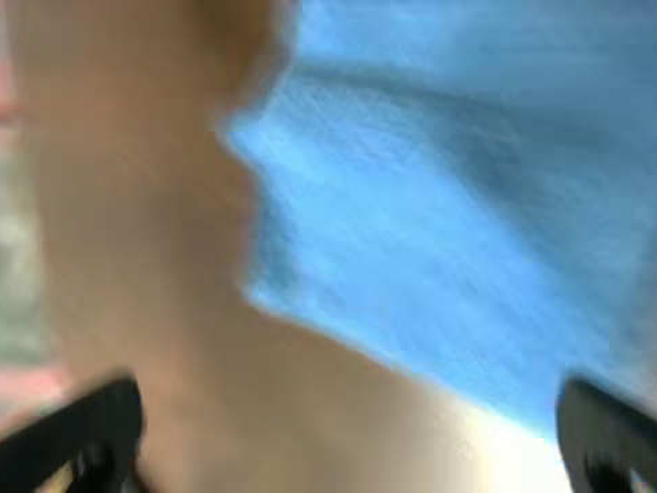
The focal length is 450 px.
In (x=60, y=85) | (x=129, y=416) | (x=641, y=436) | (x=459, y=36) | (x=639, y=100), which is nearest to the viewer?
(x=641, y=436)

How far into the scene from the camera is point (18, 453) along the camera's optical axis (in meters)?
0.06

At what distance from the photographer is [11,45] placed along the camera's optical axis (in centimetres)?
54.3

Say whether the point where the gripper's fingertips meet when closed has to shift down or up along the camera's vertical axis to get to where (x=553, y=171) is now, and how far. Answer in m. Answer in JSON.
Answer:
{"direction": "up", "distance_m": 0.057}

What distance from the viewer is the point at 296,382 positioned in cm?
26.8

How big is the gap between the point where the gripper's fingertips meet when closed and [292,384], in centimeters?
18.5

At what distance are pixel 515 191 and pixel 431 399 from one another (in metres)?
0.10

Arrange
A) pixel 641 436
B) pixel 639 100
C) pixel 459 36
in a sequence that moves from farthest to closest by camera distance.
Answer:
1. pixel 459 36
2. pixel 639 100
3. pixel 641 436

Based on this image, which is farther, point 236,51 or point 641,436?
point 236,51

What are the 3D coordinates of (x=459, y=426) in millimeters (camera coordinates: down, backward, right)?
(77, -188, 56)

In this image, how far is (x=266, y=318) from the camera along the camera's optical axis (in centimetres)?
27.5

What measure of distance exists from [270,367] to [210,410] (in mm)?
112

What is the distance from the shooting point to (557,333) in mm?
144

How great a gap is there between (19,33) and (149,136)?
1.046 feet

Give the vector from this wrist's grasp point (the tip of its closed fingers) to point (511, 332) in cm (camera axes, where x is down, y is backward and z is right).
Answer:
(-0.4, -5.9, 6.1)

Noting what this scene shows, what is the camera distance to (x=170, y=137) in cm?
31.3

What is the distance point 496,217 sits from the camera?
0.479ft

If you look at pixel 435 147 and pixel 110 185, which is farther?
pixel 110 185

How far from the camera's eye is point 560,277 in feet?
0.46

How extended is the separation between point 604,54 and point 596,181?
3.5cm

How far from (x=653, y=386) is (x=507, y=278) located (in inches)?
2.08

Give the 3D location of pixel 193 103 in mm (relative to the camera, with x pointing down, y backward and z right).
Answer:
(-90, -282, -85)

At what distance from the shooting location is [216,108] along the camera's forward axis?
266 millimetres

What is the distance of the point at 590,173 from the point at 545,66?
1.37 inches

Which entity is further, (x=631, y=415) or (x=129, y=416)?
(x=129, y=416)

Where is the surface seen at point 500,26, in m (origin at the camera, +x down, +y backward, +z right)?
(-0.069, -0.137, 0.054)

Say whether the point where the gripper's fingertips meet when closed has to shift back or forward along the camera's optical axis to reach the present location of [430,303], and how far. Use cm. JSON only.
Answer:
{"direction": "forward", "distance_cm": 7.8}
